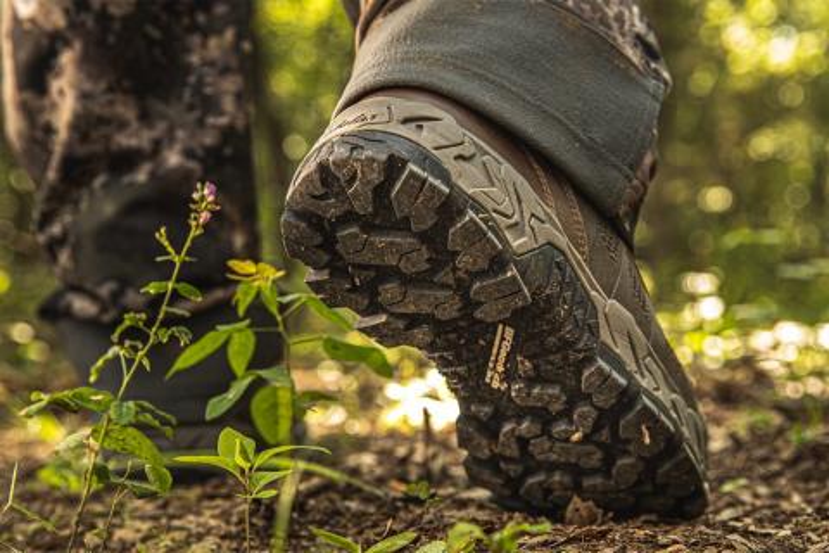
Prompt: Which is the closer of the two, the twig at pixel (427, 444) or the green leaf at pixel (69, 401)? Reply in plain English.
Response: For the twig at pixel (427, 444) versus the green leaf at pixel (69, 401), closer to the camera is the green leaf.

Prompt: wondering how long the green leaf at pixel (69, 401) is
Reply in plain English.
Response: The longest visible dimension of the green leaf at pixel (69, 401) is 4.3 cm.

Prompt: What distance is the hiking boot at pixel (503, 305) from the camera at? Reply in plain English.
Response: The z-distance from the camera to the hiking boot at pixel (503, 305) is 83.0 cm.

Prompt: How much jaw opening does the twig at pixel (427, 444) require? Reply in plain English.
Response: Side to side, the width of the twig at pixel (427, 444) is about 0.4 cm.

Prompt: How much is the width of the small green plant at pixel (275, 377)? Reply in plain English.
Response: From the image, the width of the small green plant at pixel (275, 377) is estimated at 9.5 cm.

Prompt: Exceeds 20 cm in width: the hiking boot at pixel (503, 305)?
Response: No

